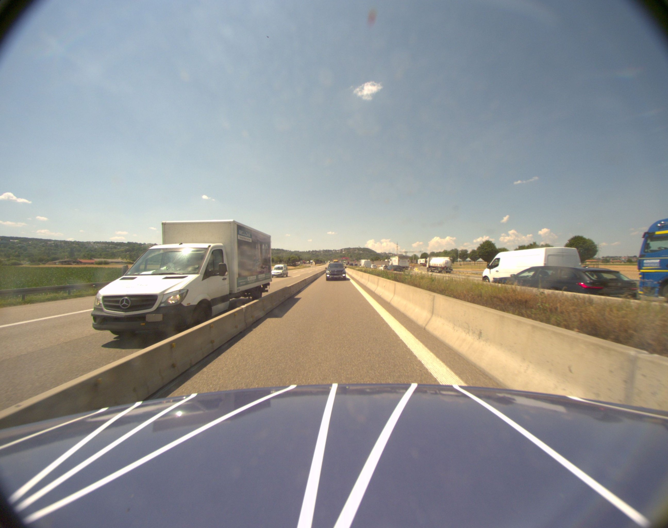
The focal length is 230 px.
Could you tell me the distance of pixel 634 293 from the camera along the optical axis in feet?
19.2

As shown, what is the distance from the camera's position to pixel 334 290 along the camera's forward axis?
14924 mm

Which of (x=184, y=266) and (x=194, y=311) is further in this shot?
(x=184, y=266)

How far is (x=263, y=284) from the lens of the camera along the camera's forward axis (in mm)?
10032

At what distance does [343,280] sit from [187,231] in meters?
17.2

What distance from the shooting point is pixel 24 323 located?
7.77m

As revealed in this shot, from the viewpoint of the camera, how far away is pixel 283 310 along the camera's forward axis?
8.78 m

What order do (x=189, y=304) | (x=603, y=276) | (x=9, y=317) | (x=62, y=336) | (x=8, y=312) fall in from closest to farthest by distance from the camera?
(x=189, y=304) < (x=62, y=336) < (x=603, y=276) < (x=9, y=317) < (x=8, y=312)

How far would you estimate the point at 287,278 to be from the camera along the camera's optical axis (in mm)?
29554

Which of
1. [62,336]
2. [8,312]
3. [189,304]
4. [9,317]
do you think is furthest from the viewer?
[8,312]

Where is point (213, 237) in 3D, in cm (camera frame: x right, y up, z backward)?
(-375, 88, -720)

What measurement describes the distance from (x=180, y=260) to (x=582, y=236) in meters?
110

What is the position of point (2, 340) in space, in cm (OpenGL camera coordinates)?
(-830, -184, -584)

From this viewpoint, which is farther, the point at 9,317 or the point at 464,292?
the point at 9,317

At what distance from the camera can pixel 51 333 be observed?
21.2 feet

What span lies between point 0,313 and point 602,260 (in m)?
26.7

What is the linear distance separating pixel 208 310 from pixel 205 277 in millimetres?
858

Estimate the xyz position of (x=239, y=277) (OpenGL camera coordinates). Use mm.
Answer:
(-3082, -340, -7541)

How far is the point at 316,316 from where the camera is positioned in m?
7.66

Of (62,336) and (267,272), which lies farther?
(267,272)

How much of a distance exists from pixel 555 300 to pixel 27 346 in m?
12.1

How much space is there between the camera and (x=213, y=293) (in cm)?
617

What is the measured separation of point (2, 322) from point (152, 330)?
27.2 feet
